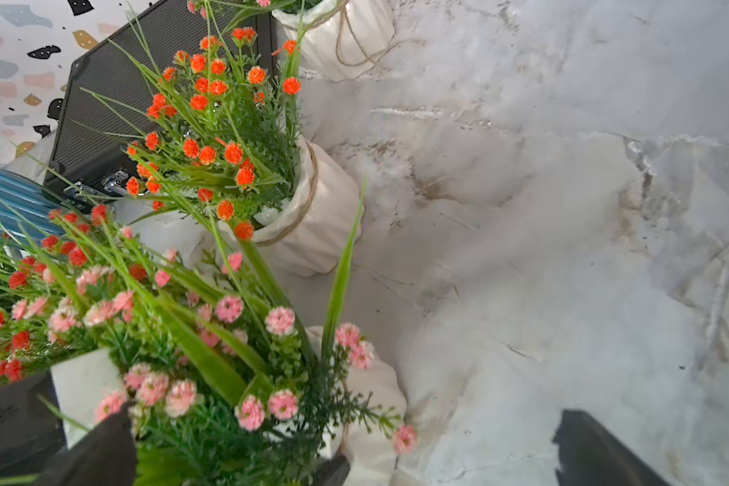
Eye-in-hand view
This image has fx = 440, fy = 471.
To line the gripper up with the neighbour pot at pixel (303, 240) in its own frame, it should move 0.03 m to the left and 0.08 m down.
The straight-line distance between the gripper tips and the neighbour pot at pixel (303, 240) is 0.21 m.
